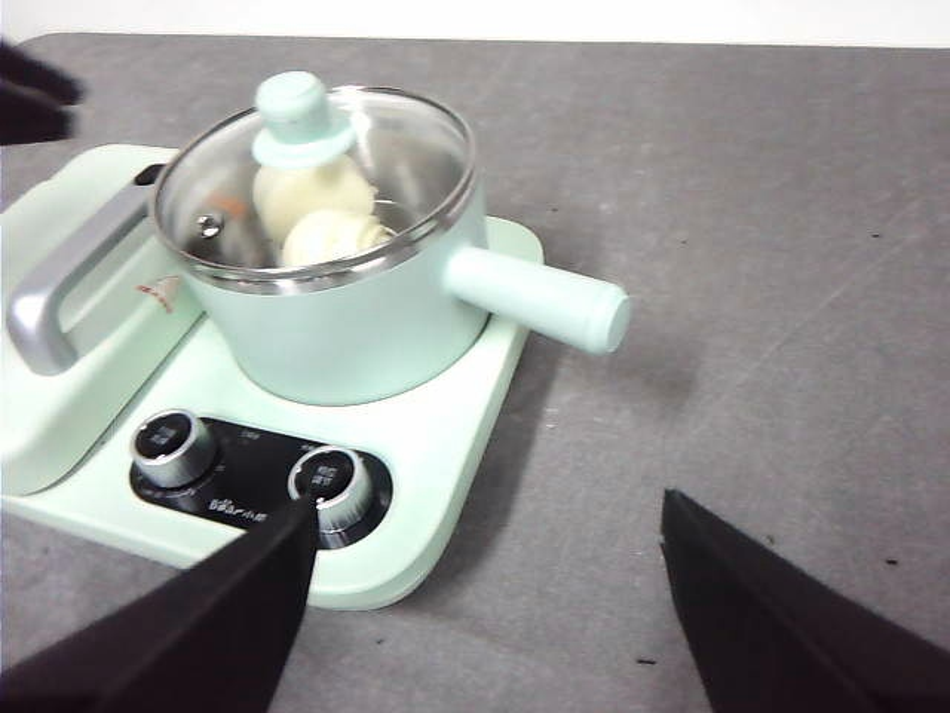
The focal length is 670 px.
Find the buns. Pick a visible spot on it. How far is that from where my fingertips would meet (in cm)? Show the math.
Where the fingertips would meet: pixel (492, 514), depth: about 12.3 cm
Buns: pixel (319, 216), depth: about 34.6 cm
Forward = object depth - fingertip depth = 34.6 - 12.3 = 22.3 cm
Right of the fingertips: about -8.7 cm
Down from the fingertips: about -10.1 cm
Total distance = sqrt(forward^2 + right^2 + down^2) = sqrt(22.3^2 + (-8.7)^2 + (-10.1)^2) = 26.0 cm
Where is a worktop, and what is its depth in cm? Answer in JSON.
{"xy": [774, 222], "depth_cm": 48.4}
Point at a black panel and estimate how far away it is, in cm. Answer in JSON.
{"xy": [254, 483], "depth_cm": 31.4}
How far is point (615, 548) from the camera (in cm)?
33.3
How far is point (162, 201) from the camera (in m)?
0.322
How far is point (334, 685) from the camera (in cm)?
30.4
